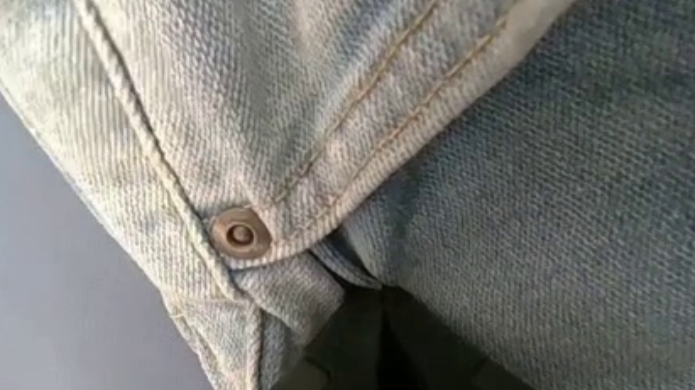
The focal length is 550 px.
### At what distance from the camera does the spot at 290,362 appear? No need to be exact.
The depth is 108 millimetres.

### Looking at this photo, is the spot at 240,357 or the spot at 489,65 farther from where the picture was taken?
I think the spot at 240,357.

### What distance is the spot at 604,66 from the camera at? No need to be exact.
That's 77 millimetres.

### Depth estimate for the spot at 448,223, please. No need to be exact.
That's 91 millimetres.

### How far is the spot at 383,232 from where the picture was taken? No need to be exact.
About 95 millimetres.

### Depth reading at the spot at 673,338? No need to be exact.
88 millimetres or so.

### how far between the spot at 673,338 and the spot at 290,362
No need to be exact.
Roughly 67 millimetres in a straight line.

